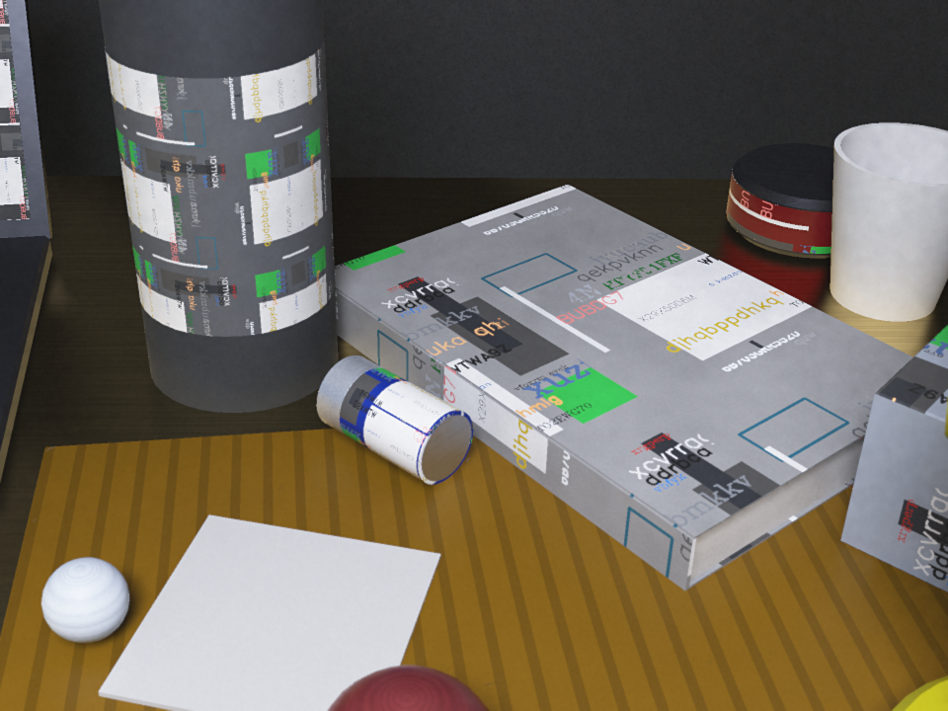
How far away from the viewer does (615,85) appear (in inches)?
35.94

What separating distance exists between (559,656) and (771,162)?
1.235 feet

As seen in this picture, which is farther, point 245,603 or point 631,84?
point 631,84

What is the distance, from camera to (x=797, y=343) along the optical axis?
0.57 metres

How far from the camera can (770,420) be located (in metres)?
0.52

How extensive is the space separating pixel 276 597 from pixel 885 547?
231 mm

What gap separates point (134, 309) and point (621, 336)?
9.67 inches

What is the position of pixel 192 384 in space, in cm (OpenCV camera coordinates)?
(-12.4, 1.3, 56.0)

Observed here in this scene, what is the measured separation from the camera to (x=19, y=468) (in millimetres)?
528

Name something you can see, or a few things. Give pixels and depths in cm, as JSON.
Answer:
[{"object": "cup", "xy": [890, 220], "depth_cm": 60.8}, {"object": "battery", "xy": [395, 419], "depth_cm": 51.5}]

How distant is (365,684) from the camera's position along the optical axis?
363 millimetres

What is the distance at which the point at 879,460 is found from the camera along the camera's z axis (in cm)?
47.2

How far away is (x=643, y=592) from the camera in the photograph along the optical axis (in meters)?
0.47

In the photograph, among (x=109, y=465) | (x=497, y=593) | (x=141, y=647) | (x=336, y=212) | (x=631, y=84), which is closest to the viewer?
(x=141, y=647)

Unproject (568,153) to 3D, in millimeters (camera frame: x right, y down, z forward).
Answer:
(70, -149, 940)

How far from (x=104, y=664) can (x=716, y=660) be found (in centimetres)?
21.3

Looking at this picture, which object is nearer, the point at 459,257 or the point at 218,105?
the point at 218,105

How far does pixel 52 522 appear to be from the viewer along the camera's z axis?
0.50 m
